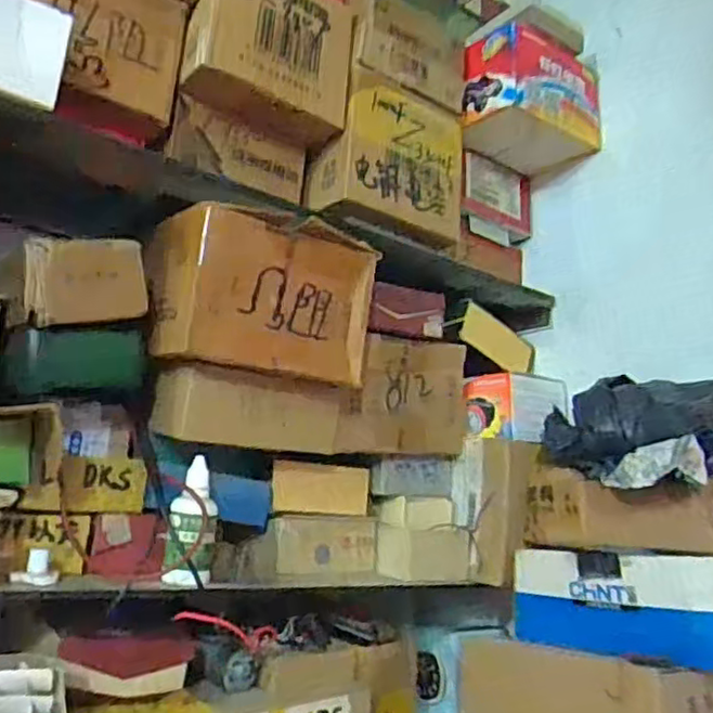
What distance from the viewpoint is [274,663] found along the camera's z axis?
608 millimetres

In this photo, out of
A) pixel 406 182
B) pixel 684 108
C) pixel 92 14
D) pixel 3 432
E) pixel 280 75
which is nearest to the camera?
pixel 3 432

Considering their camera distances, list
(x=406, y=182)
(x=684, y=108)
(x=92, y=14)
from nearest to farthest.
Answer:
(x=92, y=14), (x=406, y=182), (x=684, y=108)

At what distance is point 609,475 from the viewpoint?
57.2 centimetres

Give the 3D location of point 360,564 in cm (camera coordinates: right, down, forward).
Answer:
(0.3, 19.0, 65.5)

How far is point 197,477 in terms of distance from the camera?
1.762 ft

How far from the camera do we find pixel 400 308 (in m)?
0.663

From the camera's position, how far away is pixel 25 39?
0.457m

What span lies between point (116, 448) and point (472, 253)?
42.8 centimetres

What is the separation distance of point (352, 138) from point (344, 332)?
18.2 cm

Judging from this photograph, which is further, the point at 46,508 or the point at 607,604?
the point at 607,604

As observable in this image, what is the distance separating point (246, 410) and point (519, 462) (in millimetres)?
273

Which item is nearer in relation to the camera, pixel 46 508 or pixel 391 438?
pixel 46 508

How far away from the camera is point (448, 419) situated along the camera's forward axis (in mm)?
711

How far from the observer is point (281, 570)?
0.591m

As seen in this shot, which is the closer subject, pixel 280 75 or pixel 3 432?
pixel 3 432

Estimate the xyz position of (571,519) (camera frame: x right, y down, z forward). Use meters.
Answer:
(0.187, 0.142, 0.629)

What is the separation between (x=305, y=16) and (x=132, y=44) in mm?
159

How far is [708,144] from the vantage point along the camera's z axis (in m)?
0.742

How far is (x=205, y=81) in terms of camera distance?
1.852 ft

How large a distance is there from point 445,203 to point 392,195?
6.6 centimetres

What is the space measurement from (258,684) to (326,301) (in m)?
0.325

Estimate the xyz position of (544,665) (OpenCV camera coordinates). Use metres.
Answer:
(0.142, 0.233, 0.548)
